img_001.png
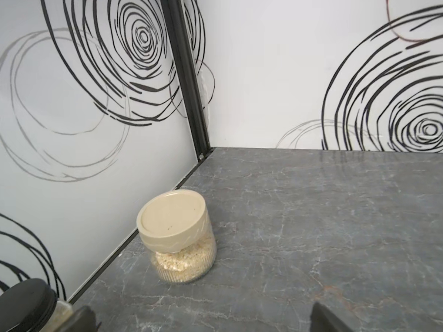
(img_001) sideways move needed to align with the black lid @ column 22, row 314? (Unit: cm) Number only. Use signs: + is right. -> -11.8
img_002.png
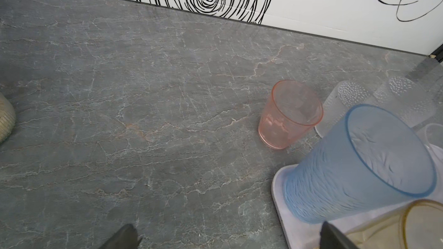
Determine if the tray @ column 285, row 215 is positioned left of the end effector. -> No
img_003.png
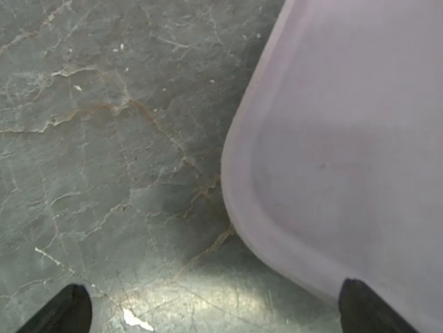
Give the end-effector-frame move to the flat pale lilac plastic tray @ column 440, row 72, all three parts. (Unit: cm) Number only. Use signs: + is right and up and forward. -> 7.9, 5.8, 3.5
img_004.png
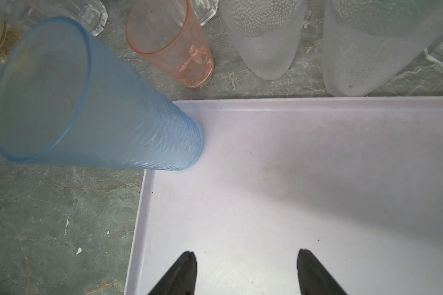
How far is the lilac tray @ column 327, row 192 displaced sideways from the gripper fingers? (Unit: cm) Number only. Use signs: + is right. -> 8.6
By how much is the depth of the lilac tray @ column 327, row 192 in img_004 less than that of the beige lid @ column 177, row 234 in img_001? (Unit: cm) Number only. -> 6.4
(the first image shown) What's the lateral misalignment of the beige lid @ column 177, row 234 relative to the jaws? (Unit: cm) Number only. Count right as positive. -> -2.4
